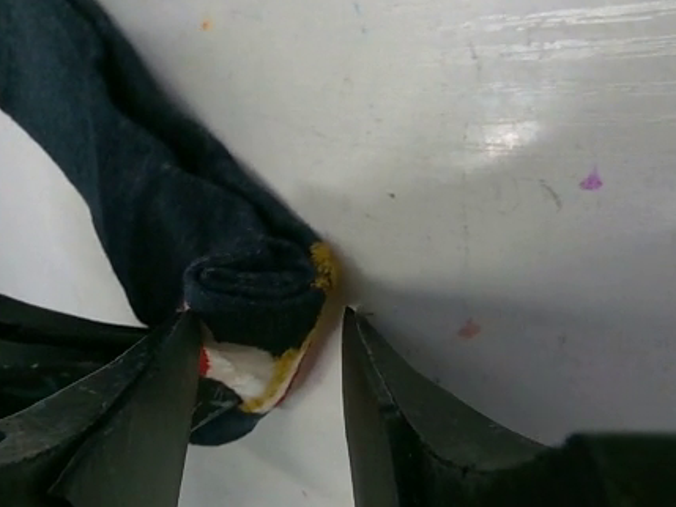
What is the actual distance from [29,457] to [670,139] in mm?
86

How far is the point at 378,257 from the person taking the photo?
135 mm

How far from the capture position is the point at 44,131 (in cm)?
21.7

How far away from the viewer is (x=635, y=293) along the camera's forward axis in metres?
0.095

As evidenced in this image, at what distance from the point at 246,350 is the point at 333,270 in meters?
0.029

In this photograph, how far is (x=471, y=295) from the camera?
120 mm

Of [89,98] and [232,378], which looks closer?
[232,378]

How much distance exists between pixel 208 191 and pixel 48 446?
99 millimetres

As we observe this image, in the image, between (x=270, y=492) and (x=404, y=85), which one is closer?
(x=404, y=85)

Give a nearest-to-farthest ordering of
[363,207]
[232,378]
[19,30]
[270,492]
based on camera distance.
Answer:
[363,207], [232,378], [19,30], [270,492]

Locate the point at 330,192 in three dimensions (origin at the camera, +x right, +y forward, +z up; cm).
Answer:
(-0.2, 13.8, 1.4)

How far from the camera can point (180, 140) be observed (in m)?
0.169

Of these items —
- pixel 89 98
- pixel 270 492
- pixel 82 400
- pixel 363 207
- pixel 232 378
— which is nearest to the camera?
pixel 82 400

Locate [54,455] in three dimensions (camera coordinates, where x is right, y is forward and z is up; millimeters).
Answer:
(-30, 64, -22)

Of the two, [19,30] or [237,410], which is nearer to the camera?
[237,410]

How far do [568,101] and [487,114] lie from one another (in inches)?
0.54

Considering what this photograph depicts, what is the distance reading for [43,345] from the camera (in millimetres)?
170

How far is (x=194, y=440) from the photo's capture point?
0.183 meters

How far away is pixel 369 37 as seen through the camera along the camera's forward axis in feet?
0.367

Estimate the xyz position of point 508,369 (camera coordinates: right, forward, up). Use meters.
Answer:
(0.032, 0.121, -0.022)

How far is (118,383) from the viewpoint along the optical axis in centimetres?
9.5
